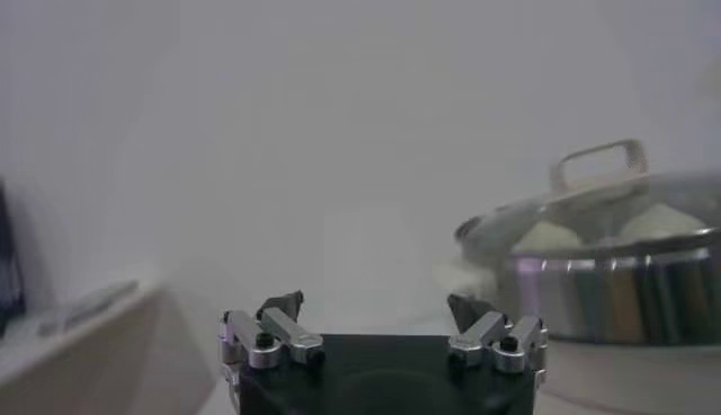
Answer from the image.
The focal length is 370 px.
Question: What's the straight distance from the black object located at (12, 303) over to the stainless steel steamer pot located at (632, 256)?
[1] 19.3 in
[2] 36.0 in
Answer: 2

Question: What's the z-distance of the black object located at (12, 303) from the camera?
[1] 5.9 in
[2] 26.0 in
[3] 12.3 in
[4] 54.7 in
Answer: 2

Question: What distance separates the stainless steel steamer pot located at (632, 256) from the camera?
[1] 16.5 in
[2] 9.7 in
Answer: 2

